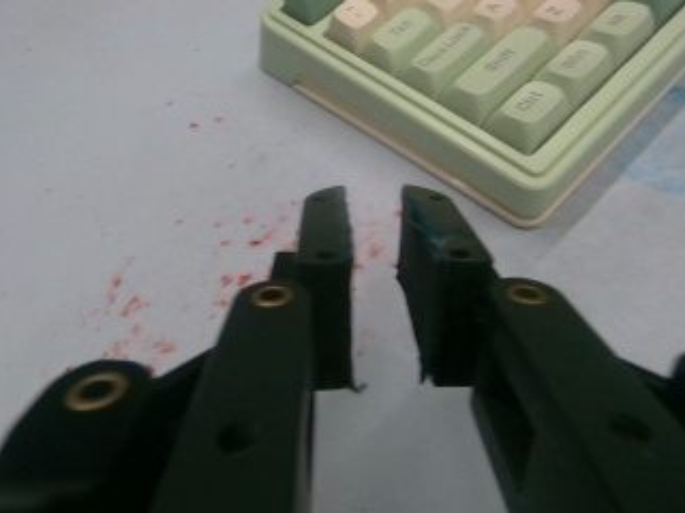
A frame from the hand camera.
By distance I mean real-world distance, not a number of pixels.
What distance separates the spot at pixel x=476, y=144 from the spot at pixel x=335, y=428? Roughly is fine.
Measured point to point, the spot at pixel x=476, y=144 and the spot at pixel x=335, y=428 are 10 centimetres apart.
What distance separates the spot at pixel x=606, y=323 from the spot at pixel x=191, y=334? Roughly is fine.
Measured point to point, the spot at pixel x=606, y=323 and the spot at pixel x=191, y=334 are 13 centimetres apart.
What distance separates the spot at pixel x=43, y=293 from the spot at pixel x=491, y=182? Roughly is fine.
Measured point to point, the spot at pixel x=43, y=293 and the spot at pixel x=491, y=182 are 17 centimetres apart.
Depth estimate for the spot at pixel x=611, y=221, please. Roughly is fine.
The distance between the lens and the spot at pixel x=611, y=221 is 15 centimetres.
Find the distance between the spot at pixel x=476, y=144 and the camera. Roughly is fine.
The range from the camera to the spot at pixel x=476, y=144 is 15 centimetres.
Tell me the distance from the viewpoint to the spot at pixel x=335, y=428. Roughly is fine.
The depth of the spot at pixel x=335, y=428 is 13 centimetres.
